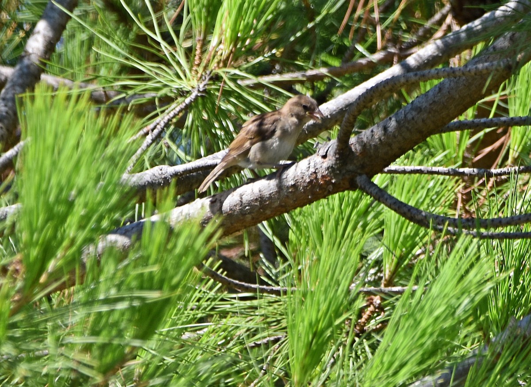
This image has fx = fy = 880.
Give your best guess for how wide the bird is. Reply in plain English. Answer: Close to 0.054 m.
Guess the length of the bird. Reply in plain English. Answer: Estimated 0.140 m.
